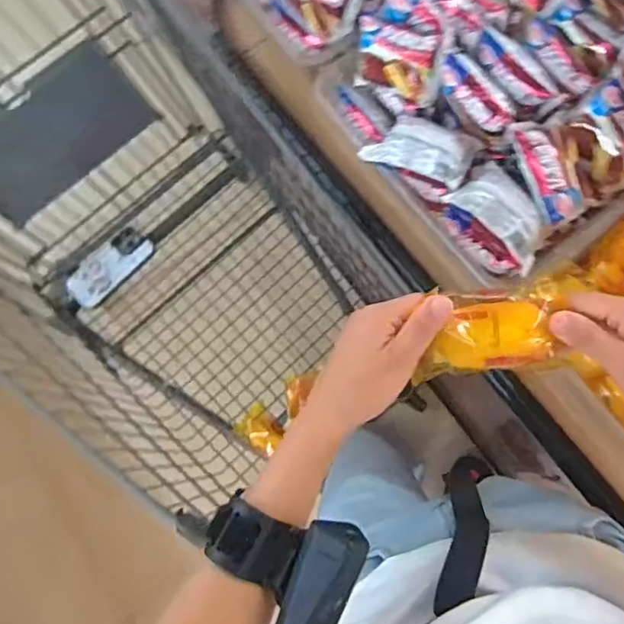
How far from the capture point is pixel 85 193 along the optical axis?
99.8 centimetres

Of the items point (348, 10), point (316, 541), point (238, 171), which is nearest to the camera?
point (316, 541)

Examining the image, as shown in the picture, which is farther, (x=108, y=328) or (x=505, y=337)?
(x=108, y=328)

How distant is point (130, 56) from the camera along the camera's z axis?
0.893m

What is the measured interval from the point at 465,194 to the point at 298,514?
309 millimetres

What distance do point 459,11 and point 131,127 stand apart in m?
0.594

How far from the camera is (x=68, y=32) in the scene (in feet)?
2.702

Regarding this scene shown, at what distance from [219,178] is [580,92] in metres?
0.699

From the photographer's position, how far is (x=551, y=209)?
1.665 feet

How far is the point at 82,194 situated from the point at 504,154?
0.707 meters

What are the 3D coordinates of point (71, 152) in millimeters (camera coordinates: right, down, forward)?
(-350, -242, 947)

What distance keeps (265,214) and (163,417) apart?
0.373 m

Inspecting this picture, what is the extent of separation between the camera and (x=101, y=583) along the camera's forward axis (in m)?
1.360

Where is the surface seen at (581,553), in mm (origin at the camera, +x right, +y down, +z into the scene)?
(197, 175, 409)

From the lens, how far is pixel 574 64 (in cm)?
52.3

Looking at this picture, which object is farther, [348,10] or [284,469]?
[348,10]

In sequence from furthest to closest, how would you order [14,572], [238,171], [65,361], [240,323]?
[14,572] → [238,171] → [240,323] → [65,361]

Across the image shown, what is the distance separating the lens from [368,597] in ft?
1.443

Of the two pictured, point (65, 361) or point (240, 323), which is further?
point (240, 323)

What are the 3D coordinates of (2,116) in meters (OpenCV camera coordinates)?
(-0.405, -0.267, 0.862)

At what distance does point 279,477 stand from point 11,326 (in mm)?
601

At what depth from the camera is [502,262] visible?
0.537 m

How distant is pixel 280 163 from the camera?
103.9cm
